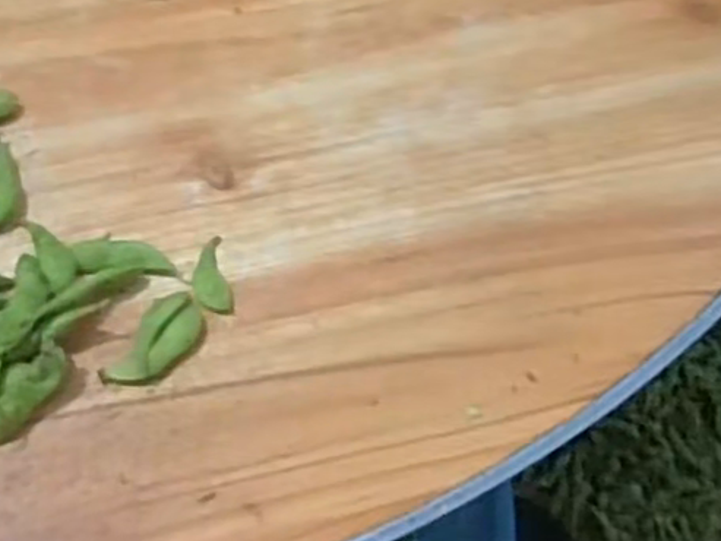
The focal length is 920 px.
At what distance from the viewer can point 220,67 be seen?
38.6cm

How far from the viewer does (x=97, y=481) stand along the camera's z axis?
30.5cm

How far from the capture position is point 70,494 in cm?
30.2

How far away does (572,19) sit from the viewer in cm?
43.2

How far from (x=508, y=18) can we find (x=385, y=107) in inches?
2.99

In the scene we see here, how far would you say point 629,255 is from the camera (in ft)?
1.258

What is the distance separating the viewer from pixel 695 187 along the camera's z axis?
40.6 centimetres

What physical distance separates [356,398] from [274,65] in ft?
0.491

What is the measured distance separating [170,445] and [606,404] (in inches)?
6.26

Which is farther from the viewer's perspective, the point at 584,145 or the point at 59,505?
the point at 584,145

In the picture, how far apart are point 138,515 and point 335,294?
0.110 m

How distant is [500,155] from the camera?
0.393 meters

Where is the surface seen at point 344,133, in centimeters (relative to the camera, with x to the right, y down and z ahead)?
(-0.8, -5.7, 38.5)

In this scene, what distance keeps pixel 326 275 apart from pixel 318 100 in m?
0.081

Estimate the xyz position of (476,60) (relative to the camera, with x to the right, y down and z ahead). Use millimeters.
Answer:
(48, -91, 412)

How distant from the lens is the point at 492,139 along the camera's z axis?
1.300ft

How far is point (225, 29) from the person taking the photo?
397 millimetres

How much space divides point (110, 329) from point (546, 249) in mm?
173

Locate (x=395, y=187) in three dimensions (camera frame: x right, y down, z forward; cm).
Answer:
(1.3, -3.3, 37.8)

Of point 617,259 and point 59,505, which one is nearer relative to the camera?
point 59,505
